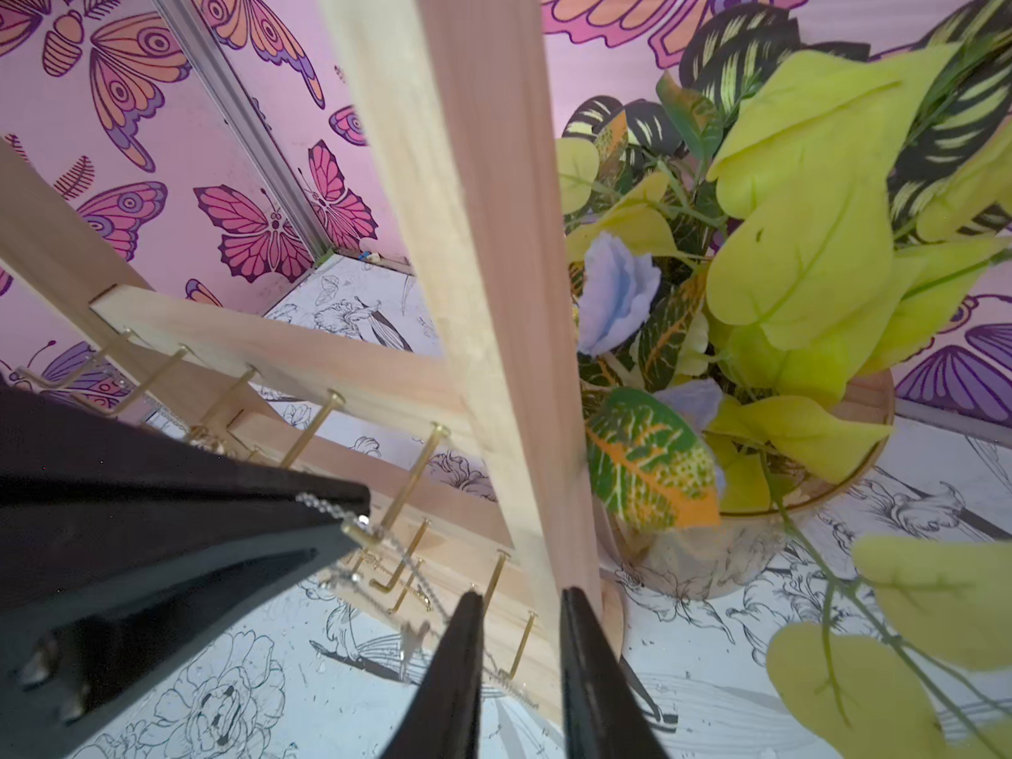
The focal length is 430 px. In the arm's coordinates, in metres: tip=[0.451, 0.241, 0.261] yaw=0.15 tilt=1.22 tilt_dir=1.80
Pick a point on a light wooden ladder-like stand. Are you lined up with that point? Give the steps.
Light wooden ladder-like stand: at (444, 61)
Going straight down, the gripper lands at: (598, 735)
Offset right in the image ≈ 0.010 m (measured parallel to the ground, though from here the point appears left of the landing spot)
Offset up in the image ≈ 0.024 m
Image right, in the arm's axes = (cos(yaw), sin(yaw)) = (cos(0.15), sin(0.15)) = (0.989, 0.149)
Image up, in the arm's axes = (-sin(yaw), cos(yaw)) = (-0.149, 0.989)
Move = offset right · image right + offset up · image up = 0.010 · (0.989, 0.149) + 0.024 · (-0.149, 0.989) = (0.006, 0.025) m
Goal = tip + move = (0.451, 0.241) + (0.006, 0.025) = (0.457, 0.266) m
Length of the move = √(0.006² + 0.025²) = 0.026 m
Lined up (within 0.02 m)? 0.026 ≥ 0.02, so no
